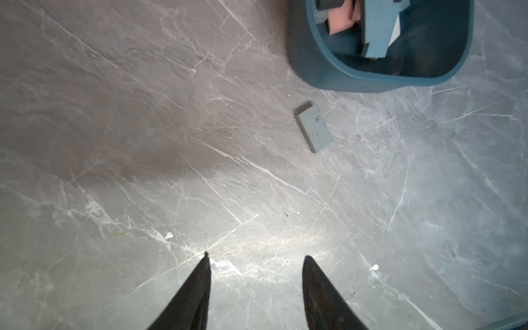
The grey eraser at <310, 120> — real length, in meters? 0.043 m
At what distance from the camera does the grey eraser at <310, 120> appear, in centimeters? 19.7 cm
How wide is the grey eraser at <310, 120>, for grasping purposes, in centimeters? 2.7 cm
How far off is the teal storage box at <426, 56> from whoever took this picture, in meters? 0.195 m
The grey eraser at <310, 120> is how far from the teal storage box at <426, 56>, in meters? 0.137 m
